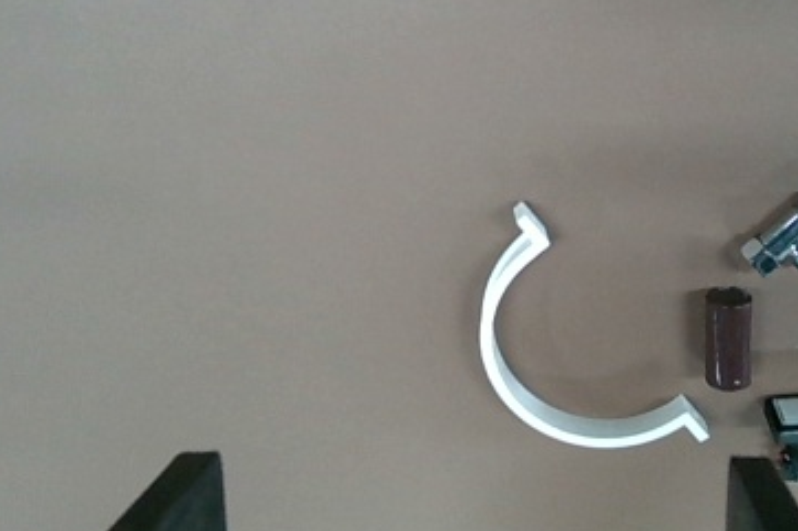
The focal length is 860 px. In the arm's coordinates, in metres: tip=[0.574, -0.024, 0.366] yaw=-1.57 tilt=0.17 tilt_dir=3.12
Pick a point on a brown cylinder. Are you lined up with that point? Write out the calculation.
Brown cylinder: pixel (726, 305)
Going straight down, the gripper lands at: (513, 129)
Gap right in the picture: about 0.130 m
Gap up in the picture: about -0.110 m
Picture right, in the arm's axes = (cos(yaw), sin(yaw)) = (cos(-1.57), sin(-1.57)) = (0.001, -1.000)
Picture up, in the arm's axes = (-sin(yaw), cos(yaw)) = (1.000, 0.001)
Move = gap right * picture right + gap up * picture up = 0.130 * (0.001, -1.000) + (-0.110) * (1.000, 0.001) = (-0.110, -0.130) m
Goal = tip + move = (0.574, -0.024) + (-0.110, -0.130) = (0.464, -0.154) m
Distance to move = sqrt((-0.110)^2 + (-0.130)^2) = 0.170 m
Lined up (within 0.02 m)? 0.170 >= 0.02, so no
